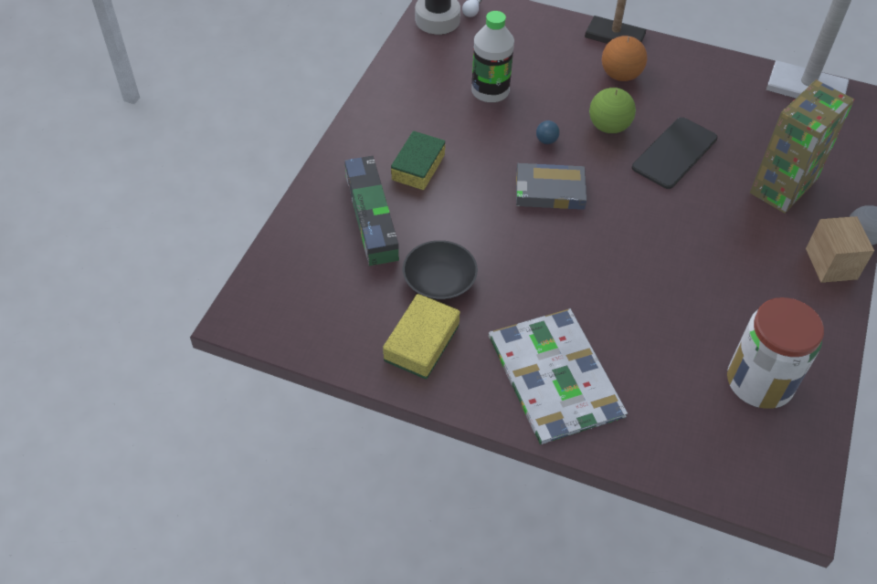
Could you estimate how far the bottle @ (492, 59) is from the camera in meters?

roughly 1.56 m

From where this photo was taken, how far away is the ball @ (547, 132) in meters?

roughly 1.54 m

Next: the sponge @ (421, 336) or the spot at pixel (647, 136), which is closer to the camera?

the sponge @ (421, 336)

